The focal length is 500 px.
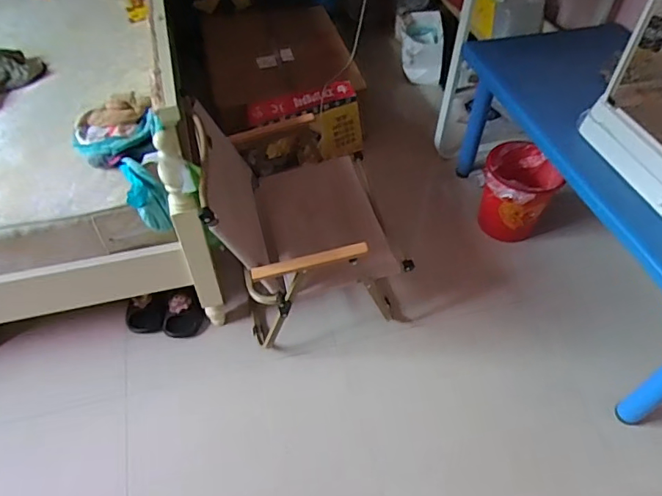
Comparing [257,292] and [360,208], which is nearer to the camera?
[257,292]

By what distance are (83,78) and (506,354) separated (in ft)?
4.600

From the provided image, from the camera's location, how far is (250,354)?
1.489m

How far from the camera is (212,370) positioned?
4.807ft

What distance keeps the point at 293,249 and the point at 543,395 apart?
2.687ft

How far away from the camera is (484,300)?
5.100ft

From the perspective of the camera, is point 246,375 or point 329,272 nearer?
point 329,272

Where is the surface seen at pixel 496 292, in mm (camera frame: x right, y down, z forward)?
(521, 140, 1580)

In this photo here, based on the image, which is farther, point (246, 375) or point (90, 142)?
point (246, 375)

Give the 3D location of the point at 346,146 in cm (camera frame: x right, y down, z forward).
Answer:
(5.9, -37.9, 186.9)

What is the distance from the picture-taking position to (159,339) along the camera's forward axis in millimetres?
1457

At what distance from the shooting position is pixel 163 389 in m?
1.394

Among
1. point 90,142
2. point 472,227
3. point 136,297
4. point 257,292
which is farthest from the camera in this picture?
point 472,227

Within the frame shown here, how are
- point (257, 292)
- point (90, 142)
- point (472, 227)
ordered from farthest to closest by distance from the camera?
point (472, 227) → point (257, 292) → point (90, 142)

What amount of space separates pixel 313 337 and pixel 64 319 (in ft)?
2.399

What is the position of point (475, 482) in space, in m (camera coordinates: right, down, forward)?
(0.358, 0.583, 1.247)

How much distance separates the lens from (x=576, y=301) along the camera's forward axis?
1.464m

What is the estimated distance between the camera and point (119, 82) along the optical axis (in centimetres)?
135.0

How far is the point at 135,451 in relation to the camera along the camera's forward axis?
4.170ft

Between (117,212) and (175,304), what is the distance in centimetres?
42.6

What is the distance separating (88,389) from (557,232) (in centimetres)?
152.8

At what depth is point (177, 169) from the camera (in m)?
0.987

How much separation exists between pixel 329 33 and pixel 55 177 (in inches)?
47.71
